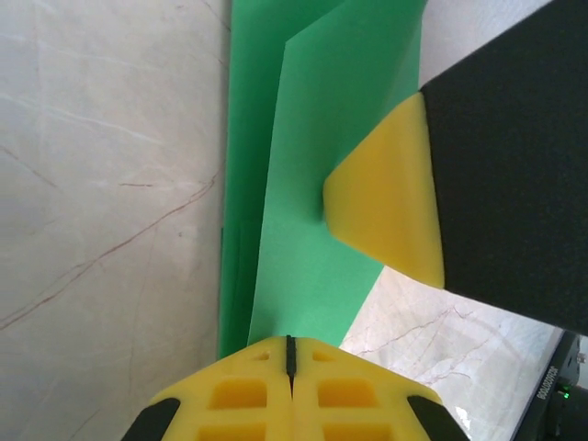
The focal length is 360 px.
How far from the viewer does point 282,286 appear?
10.6 centimetres

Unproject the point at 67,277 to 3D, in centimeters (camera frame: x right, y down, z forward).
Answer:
(-4.4, 1.1, 7.1)

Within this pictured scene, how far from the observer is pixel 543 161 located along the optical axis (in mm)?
53

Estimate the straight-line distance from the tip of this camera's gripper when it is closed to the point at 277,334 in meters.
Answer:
0.015

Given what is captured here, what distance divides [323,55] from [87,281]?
90 mm

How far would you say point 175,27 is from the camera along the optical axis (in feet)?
0.267

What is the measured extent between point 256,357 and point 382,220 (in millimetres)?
40

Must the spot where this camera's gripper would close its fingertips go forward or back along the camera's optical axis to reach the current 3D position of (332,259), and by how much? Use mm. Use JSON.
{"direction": "forward", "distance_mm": 27}

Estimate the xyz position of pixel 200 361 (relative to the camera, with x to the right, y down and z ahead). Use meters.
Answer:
(-0.023, 0.036, 0.093)

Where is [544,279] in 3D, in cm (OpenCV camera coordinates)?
(3.9, 0.9, 5.4)

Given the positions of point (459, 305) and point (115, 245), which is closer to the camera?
point (115, 245)

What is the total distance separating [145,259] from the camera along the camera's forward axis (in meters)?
0.081

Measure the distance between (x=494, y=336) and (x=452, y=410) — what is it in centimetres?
6.5

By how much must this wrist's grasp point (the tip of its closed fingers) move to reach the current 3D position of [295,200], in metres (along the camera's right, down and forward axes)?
(0.001, -0.041, 0.013)

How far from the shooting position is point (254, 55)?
0.310 feet

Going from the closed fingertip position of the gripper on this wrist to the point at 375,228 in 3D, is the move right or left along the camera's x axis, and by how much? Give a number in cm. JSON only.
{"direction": "right", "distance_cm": 1.8}

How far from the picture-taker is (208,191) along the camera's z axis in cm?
9.0

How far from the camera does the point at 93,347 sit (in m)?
0.075

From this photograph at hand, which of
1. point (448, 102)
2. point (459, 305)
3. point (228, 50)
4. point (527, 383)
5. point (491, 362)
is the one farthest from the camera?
point (527, 383)

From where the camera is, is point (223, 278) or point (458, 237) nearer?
point (458, 237)

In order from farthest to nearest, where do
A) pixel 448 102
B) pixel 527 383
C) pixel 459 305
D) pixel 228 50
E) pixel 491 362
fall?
1. pixel 527 383
2. pixel 491 362
3. pixel 459 305
4. pixel 228 50
5. pixel 448 102

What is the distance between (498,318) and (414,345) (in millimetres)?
112

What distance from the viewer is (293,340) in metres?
0.086

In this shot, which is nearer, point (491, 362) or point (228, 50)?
point (228, 50)

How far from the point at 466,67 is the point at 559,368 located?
15.73 inches

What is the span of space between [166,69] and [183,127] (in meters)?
0.013

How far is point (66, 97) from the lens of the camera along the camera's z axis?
0.225 ft
